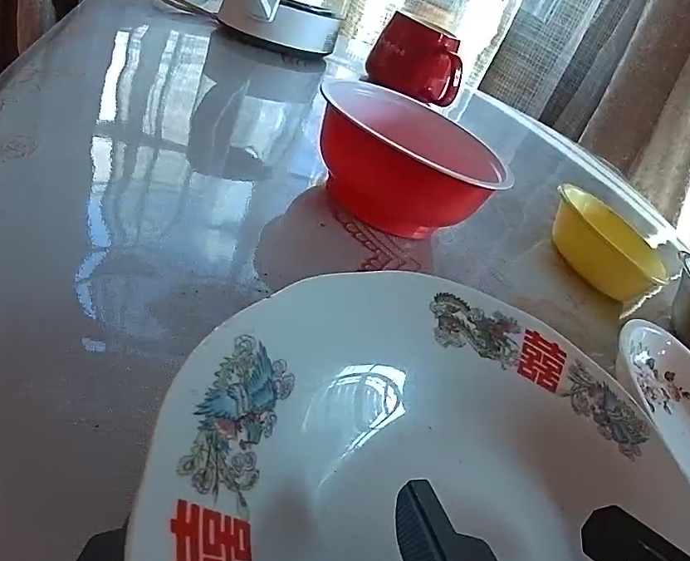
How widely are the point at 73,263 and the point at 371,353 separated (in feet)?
0.36

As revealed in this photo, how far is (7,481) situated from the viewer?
0.10 meters

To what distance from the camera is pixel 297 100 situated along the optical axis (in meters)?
0.39

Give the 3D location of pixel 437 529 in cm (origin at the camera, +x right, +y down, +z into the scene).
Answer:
(1.9, 4.8, 9.0)

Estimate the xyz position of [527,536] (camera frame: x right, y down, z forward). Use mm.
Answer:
(62, 80, 144)

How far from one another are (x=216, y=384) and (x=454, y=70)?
486mm

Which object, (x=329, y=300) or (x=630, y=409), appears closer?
(x=329, y=300)

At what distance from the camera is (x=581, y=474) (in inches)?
6.41

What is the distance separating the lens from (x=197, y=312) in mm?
172

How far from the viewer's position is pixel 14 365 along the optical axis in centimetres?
12.4

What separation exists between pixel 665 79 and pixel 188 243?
118.3cm

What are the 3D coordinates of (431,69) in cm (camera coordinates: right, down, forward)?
(9.3, -22.1, 49.7)

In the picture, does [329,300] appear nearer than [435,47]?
Yes

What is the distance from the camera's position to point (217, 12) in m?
0.52

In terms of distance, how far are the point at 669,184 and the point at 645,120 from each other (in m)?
0.16

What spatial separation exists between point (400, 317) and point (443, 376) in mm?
25

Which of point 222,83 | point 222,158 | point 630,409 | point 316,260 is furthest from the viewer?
point 222,83

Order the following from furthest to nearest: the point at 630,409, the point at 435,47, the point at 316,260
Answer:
the point at 435,47 → the point at 316,260 → the point at 630,409

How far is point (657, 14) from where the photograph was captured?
2.814 feet

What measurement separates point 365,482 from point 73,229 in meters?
0.14

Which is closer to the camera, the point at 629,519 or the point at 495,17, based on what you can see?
the point at 629,519

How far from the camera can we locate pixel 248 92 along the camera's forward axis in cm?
36.0

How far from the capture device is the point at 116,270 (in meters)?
0.17
